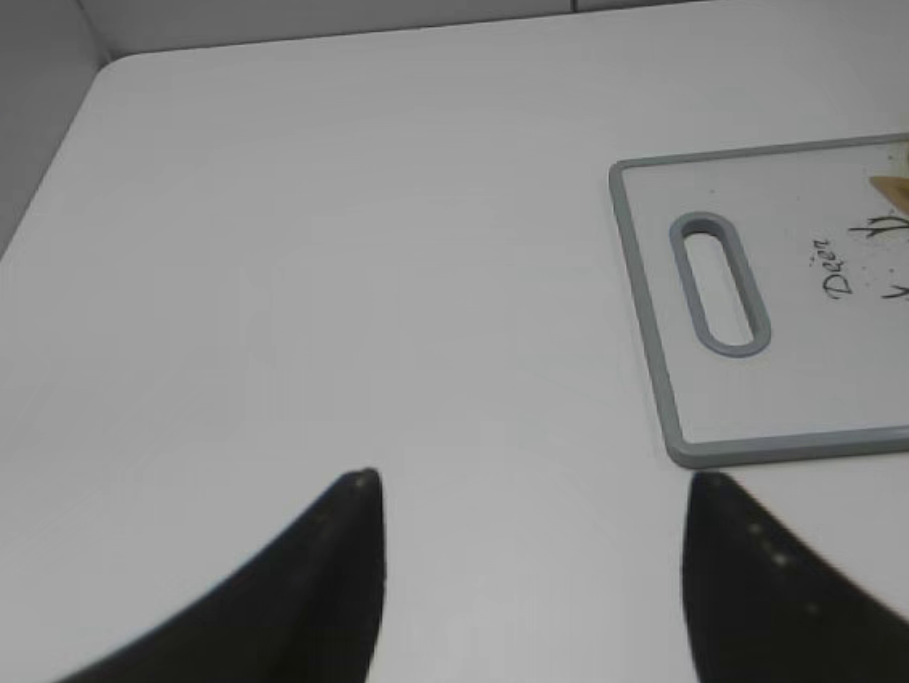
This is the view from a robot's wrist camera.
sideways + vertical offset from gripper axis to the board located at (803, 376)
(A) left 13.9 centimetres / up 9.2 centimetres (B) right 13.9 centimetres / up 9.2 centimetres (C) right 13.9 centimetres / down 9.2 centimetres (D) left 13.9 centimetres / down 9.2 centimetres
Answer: C
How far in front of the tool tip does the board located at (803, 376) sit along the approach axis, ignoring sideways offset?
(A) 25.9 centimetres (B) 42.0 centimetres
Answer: A
